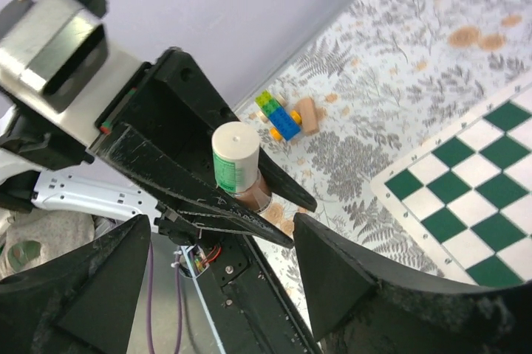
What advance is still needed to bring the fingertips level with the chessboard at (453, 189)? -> approximately 0.173 meters
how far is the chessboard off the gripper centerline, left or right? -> 0.301 meters to the right
